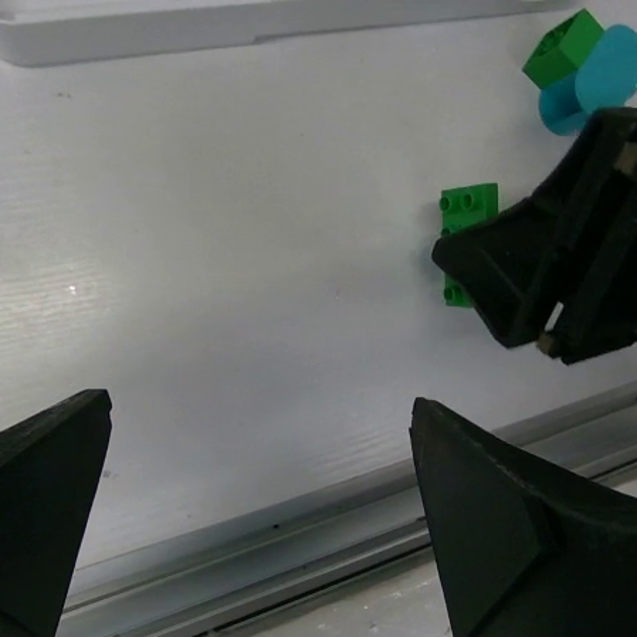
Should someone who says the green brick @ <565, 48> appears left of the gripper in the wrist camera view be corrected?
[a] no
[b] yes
[b]
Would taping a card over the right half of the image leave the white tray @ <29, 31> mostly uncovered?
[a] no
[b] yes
[b]
